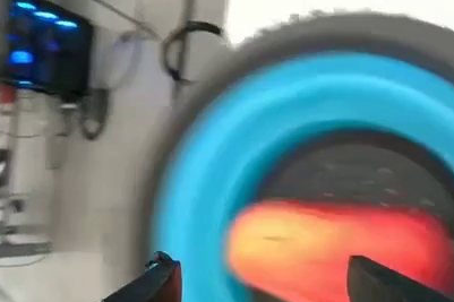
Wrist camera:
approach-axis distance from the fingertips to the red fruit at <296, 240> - 0.065 metres
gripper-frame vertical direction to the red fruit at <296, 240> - down
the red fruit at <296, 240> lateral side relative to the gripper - right
